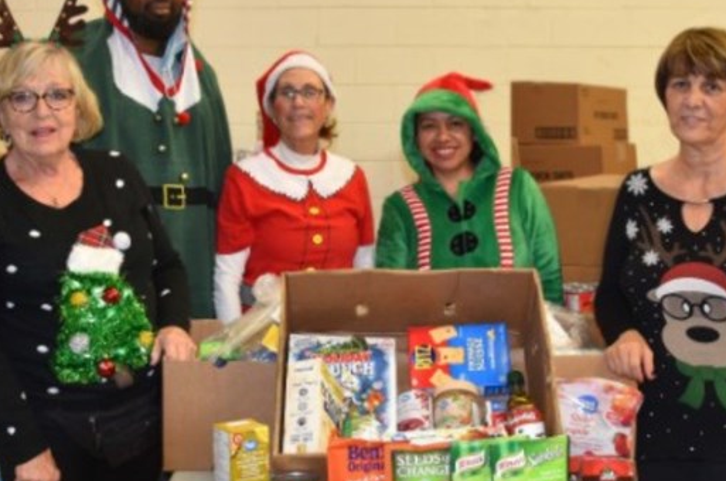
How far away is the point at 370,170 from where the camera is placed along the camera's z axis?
5.36 meters

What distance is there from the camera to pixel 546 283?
2.80 metres

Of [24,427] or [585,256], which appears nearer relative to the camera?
[24,427]

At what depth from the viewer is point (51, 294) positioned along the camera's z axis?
6.85ft

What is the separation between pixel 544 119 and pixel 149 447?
302 cm

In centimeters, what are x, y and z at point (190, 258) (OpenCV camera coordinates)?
(-45, 5, 292)

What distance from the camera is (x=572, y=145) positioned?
4.80 meters

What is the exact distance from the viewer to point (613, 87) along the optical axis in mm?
5246

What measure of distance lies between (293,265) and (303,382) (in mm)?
929

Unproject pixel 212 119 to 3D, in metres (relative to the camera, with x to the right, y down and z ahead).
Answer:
(-0.40, -0.33, 3.04)

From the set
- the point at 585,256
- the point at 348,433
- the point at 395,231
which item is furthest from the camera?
the point at 585,256

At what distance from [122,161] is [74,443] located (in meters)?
0.57

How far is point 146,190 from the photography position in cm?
233

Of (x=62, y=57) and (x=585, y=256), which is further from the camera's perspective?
(x=585, y=256)

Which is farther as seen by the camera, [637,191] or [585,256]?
[585,256]

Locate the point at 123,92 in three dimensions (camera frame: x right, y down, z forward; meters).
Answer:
(-0.61, -0.38, 2.88)

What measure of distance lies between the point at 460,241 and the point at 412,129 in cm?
33

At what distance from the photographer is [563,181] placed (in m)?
4.31

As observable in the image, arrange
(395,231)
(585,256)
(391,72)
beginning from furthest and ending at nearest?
(391,72), (585,256), (395,231)

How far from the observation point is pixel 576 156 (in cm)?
475

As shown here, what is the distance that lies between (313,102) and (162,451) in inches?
39.8

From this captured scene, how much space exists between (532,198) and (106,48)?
116 centimetres

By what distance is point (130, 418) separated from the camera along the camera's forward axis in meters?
2.18
